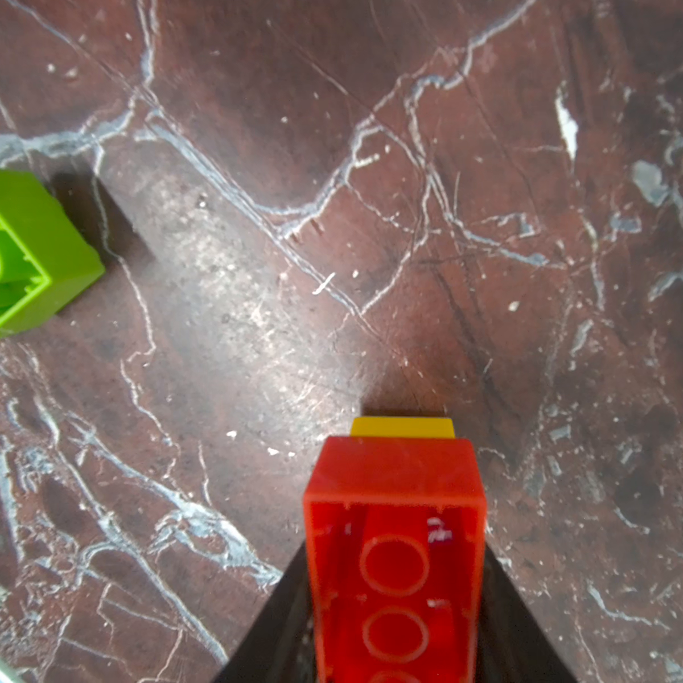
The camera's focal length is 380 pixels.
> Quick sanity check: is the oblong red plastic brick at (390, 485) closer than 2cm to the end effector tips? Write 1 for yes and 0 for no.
0
